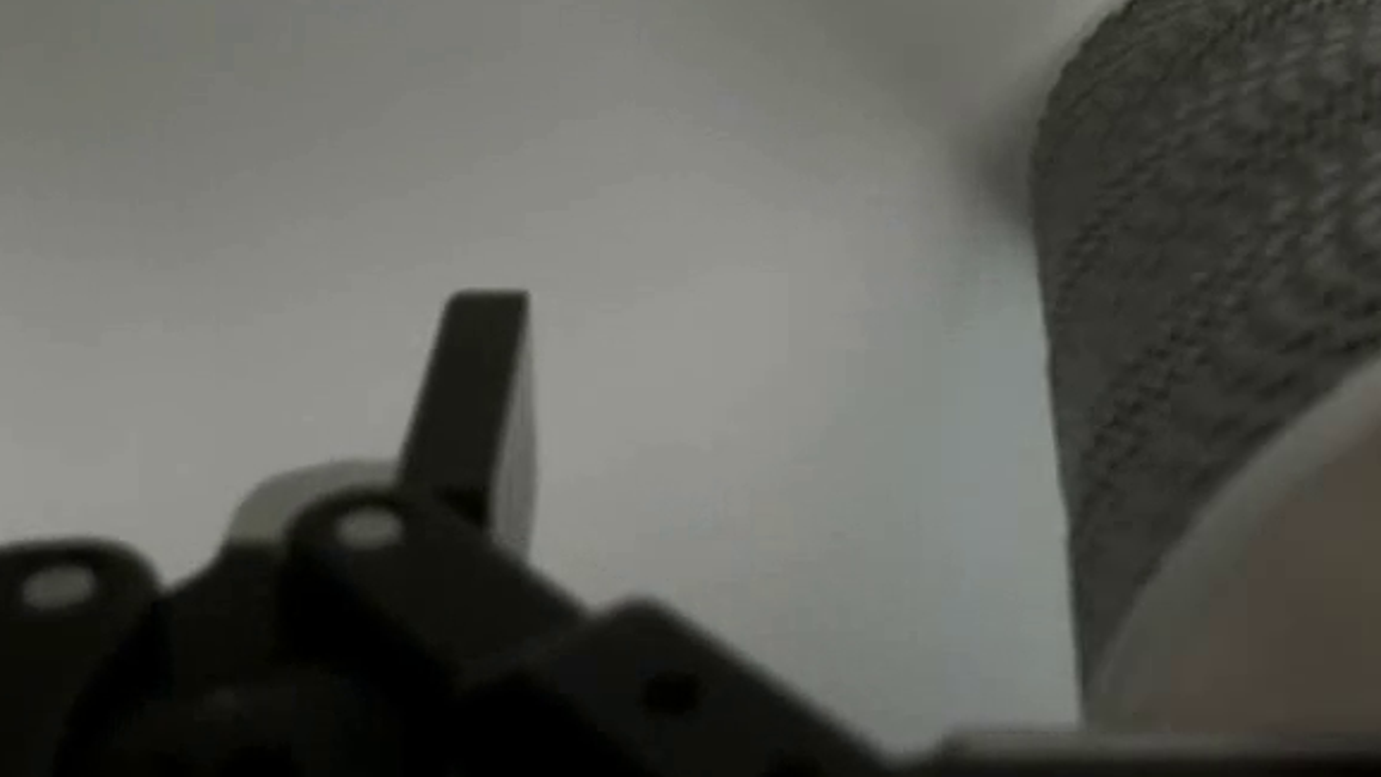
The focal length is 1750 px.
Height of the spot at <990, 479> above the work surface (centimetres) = 0.0
